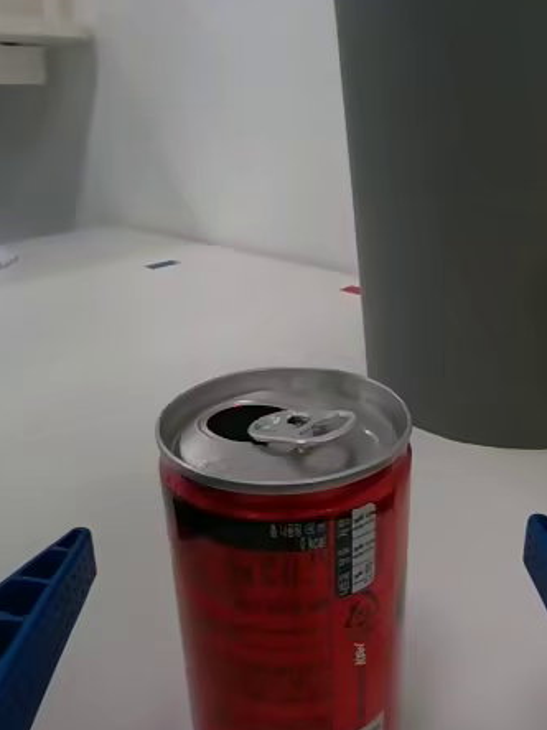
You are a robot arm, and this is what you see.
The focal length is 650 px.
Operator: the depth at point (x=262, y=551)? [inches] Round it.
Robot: 5 in.
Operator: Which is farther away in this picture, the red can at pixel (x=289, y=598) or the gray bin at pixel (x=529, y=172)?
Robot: The gray bin.
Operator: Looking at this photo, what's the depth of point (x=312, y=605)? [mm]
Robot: 120 mm.
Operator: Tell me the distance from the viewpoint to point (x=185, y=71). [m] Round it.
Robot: 0.75 m.
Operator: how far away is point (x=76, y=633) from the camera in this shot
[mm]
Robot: 223 mm.
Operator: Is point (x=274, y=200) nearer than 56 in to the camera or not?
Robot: Yes.
